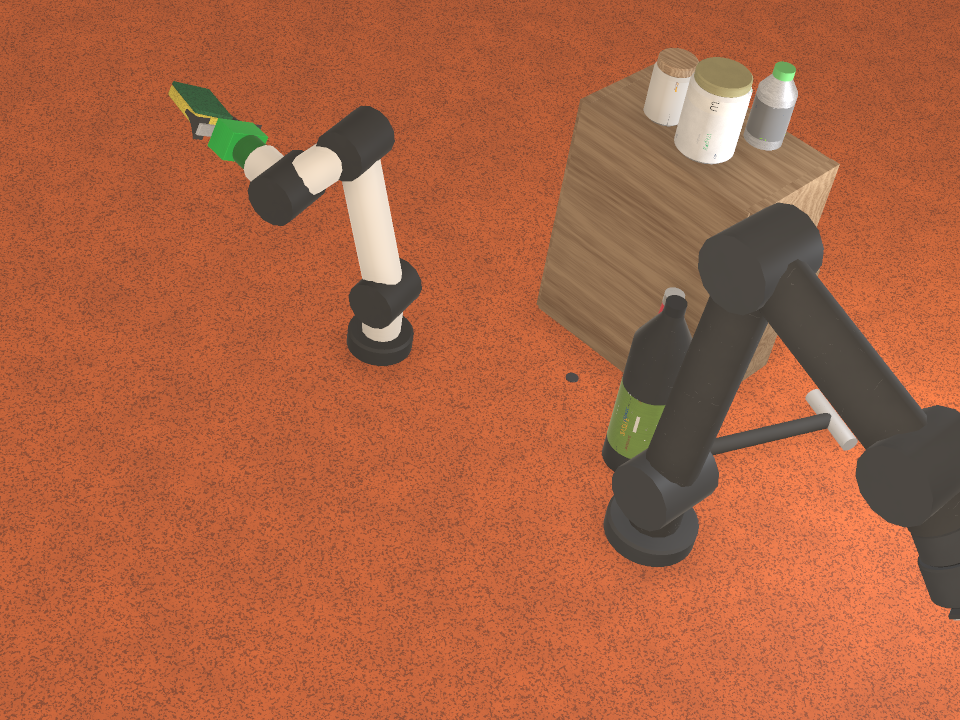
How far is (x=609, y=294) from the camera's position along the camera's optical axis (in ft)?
7.727

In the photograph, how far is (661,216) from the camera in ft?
7.223

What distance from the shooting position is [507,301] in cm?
249.6

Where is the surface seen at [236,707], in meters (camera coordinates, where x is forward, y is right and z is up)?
(1.882, -0.300, -0.429)

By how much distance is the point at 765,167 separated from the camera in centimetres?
216.3

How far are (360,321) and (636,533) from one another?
0.556 meters

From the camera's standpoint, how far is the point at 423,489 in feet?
7.150

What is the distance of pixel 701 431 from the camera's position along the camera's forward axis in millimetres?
1968

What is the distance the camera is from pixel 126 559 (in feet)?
6.632

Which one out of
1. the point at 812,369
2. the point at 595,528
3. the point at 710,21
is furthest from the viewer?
the point at 710,21

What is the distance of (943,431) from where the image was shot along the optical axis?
1.689 meters

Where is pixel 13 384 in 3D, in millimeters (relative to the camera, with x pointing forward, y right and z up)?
(2219, -679, -36)

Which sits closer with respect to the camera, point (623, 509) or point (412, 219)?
point (623, 509)

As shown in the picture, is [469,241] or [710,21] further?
[710,21]

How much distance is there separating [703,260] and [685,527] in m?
0.501

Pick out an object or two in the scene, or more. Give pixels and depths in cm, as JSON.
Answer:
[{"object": "bottle", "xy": [772, 108], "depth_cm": 214.6}, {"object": "sponge", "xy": [198, 102], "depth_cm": 227.5}]

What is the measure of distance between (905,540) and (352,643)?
836 mm

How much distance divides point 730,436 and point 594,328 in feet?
0.921
